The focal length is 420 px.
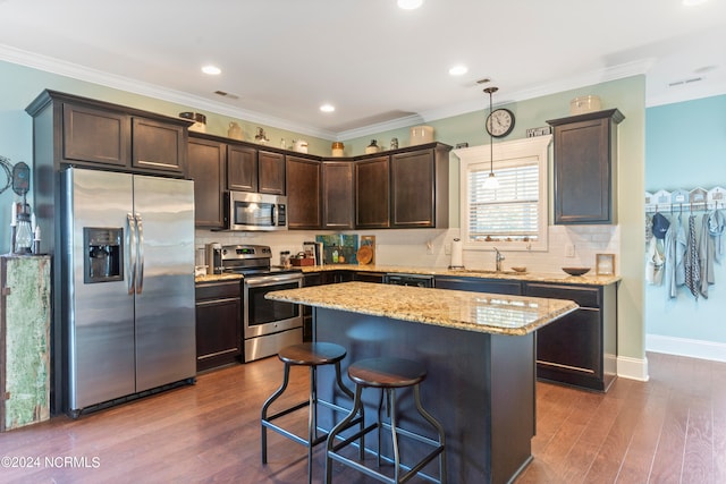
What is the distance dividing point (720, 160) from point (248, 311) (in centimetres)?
514

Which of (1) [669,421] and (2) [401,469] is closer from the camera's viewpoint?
(2) [401,469]

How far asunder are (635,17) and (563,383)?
2923 mm

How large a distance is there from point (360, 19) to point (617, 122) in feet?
8.53

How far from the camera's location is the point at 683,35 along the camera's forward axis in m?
3.22

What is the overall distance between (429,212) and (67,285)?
3.57 m

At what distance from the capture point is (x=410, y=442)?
7.53 feet

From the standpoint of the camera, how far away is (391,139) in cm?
564

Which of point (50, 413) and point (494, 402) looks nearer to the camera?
point (494, 402)

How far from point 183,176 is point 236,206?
0.83m

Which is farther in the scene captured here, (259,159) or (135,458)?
(259,159)

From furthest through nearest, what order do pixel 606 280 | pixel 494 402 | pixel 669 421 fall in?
pixel 606 280 → pixel 669 421 → pixel 494 402

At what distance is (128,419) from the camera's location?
3.05 metres

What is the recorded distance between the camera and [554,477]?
226 centimetres

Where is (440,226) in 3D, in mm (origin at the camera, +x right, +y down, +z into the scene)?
(927, -189, 4996)

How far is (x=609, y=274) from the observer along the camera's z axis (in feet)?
13.0

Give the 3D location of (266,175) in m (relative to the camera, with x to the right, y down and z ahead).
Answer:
(-1.16, -0.80, 5.00)

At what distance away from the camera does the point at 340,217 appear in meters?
5.69

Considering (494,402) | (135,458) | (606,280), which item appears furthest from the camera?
(606,280)

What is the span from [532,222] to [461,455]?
303 centimetres

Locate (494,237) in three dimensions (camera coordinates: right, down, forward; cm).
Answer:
(148, -5, 474)

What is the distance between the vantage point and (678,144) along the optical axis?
4.56 m

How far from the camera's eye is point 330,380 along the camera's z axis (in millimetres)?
2697
